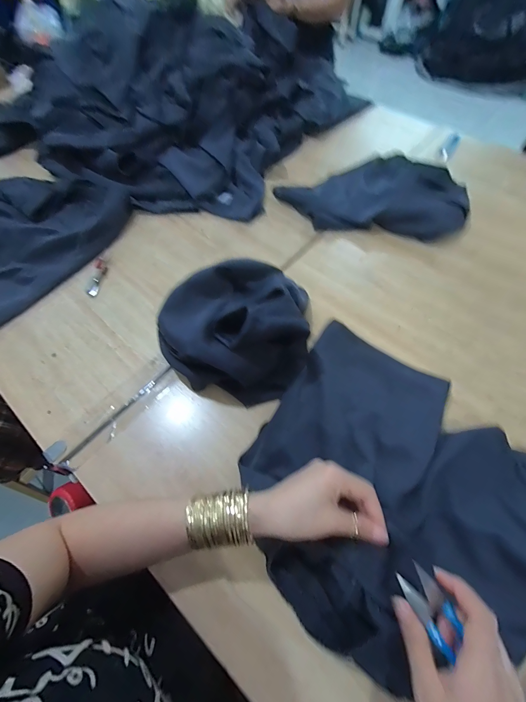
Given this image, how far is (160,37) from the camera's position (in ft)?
2.246

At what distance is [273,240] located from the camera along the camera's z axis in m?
0.615

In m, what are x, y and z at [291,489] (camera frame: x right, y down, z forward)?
(0.028, 0.135, 0.293)

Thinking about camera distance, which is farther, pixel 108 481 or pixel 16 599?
pixel 108 481

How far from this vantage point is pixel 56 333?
51.6 centimetres

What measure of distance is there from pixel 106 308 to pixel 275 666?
0.557 meters

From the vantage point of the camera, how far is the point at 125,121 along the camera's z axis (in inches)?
27.87

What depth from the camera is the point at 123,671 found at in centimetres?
20.2

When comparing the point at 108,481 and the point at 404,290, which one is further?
the point at 404,290

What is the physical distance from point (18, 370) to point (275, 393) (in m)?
0.420

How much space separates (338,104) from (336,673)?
116.3 cm

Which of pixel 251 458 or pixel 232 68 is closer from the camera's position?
pixel 251 458

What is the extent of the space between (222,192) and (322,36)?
0.874 meters

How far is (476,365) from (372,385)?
18.4 centimetres

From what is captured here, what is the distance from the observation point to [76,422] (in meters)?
0.443

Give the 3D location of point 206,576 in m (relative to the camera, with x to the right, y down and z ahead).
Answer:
(-0.066, 0.263, 0.353)

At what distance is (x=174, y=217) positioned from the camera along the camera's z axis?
26.41 inches

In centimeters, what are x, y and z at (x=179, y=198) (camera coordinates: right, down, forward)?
(-18.6, -34.0, 67.1)

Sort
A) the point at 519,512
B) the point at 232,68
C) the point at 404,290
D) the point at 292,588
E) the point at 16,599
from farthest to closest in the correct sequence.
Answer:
the point at 232,68
the point at 404,290
the point at 519,512
the point at 292,588
the point at 16,599

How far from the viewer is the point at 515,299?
21.34 inches

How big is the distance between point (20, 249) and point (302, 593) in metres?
0.766

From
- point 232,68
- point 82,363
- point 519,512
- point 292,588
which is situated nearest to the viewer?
point 292,588

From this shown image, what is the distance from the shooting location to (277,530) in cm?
28.1
